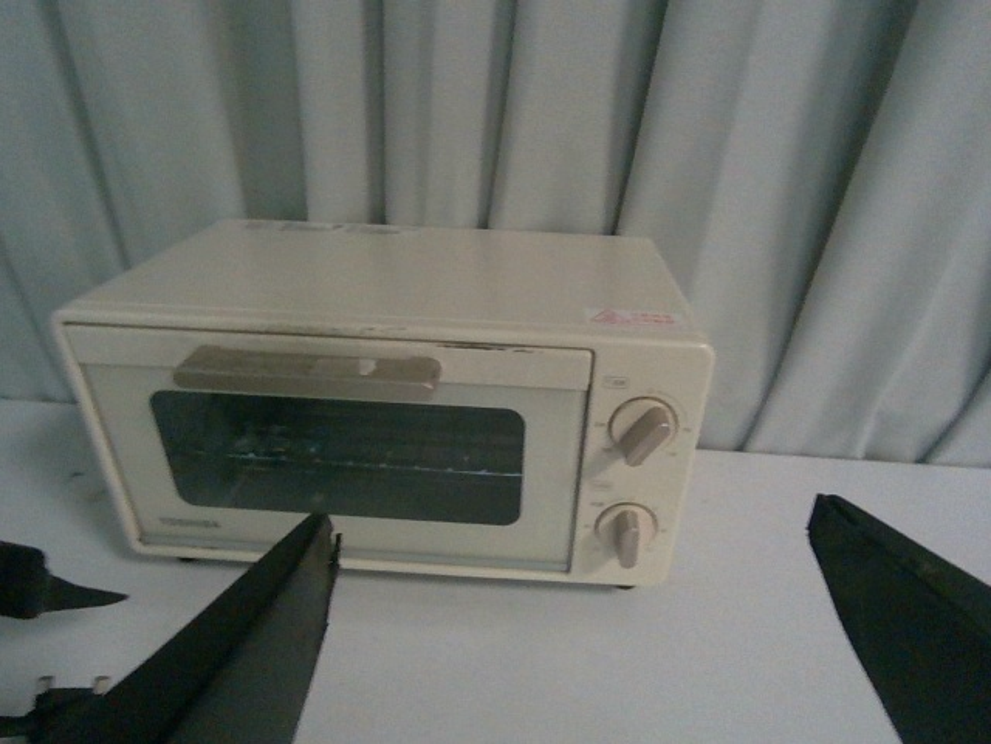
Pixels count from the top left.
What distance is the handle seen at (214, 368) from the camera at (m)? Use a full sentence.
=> The handle seen at (214, 368) lies at roughly 0.304 metres from the camera.
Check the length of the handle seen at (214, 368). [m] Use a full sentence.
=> The estimated length of the handle seen at (214, 368) is 0.128 metres.
